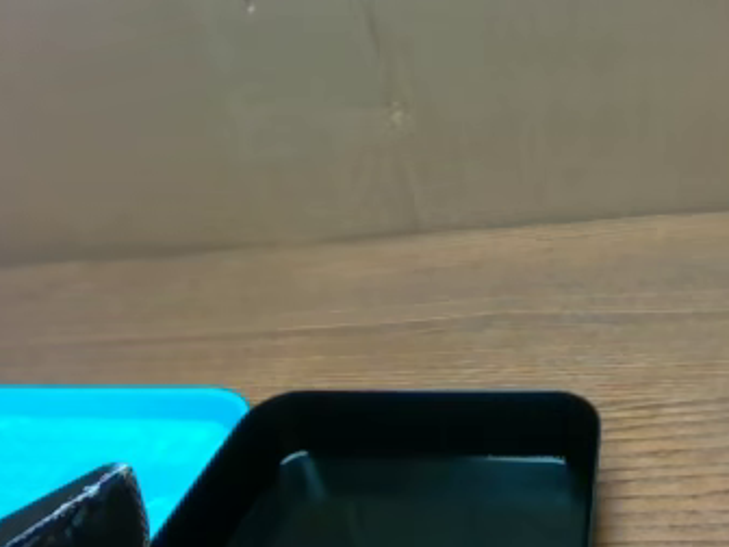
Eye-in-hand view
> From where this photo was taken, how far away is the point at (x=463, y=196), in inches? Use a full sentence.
The point at (x=463, y=196) lies at roughly 24.8 in from the camera.
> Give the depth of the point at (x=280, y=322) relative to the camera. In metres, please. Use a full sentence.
From where the picture was taken, the point at (x=280, y=322) is about 0.566 m away.
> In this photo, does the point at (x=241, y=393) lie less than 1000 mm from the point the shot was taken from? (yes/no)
yes
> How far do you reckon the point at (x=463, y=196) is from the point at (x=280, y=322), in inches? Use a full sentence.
From the point at (x=463, y=196) to the point at (x=280, y=322) it is 7.8 in.
